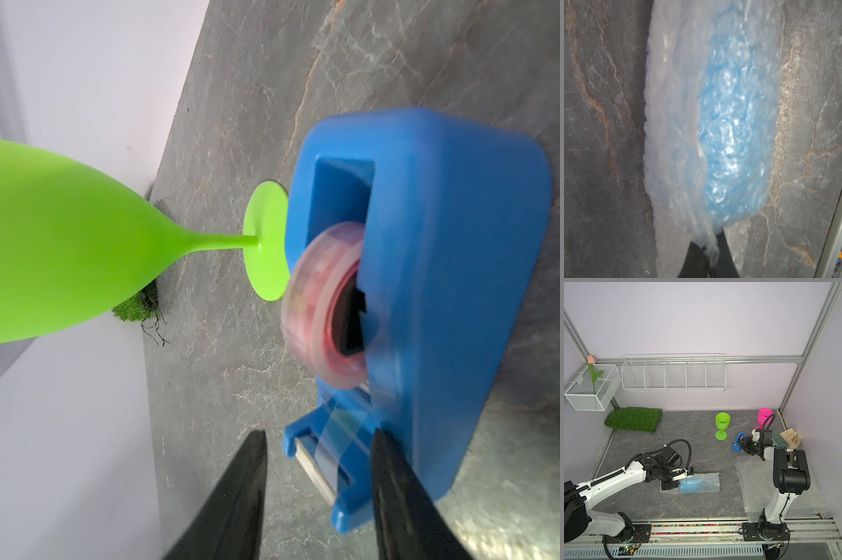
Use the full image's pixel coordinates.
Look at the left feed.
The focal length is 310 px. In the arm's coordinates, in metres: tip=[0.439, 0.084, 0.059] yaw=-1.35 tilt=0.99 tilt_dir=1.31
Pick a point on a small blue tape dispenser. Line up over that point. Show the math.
Small blue tape dispenser: at (447, 243)
Where the gripper would land: (352, 435)
Error right in the image ≈ 0.037 m
Error up in the image ≈ 0.058 m
Image right, in the arm's axes = (cos(yaw), sin(yaw)) = (cos(-1.35), sin(-1.35)) = (0.219, -0.976)
Image up, in the arm's axes = (-sin(yaw), cos(yaw)) = (0.976, 0.219)
Move = error right · image right + error up · image up = 0.037 · (0.219, -0.976) + 0.058 · (0.976, 0.219) = (0.065, -0.023) m
New position = tip + move = (0.439, 0.084) + (0.065, -0.023) = (0.504, 0.061) m
Length of the move = √(0.065² + (-0.023)²) = 0.069 m
Lined up before the move (within 0.02 m)? 0.069 ≥ 0.02, so no
